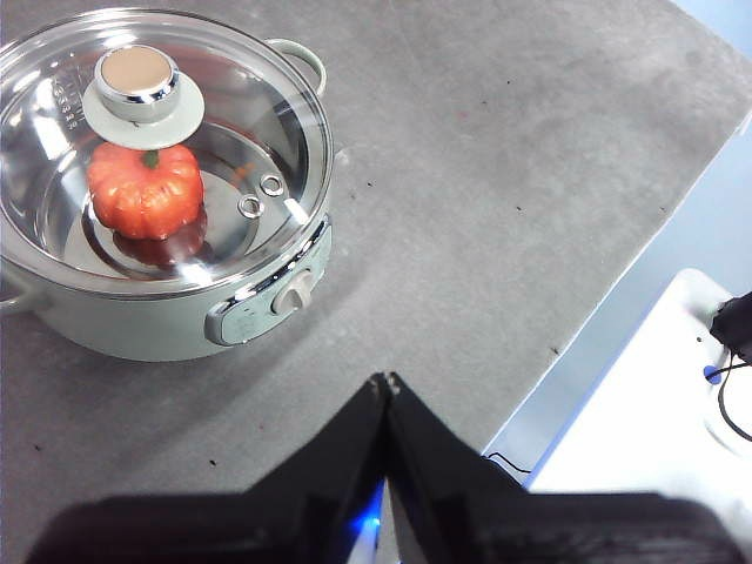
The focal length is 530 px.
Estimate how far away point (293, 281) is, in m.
0.382
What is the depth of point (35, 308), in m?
0.335
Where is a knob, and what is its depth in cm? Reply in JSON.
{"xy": [294, 296], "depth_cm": 39.2}
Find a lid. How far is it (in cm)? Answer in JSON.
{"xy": [260, 141], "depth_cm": 46.2}
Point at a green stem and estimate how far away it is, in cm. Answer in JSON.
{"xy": [149, 159], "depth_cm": 39.7}
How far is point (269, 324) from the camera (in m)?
0.405
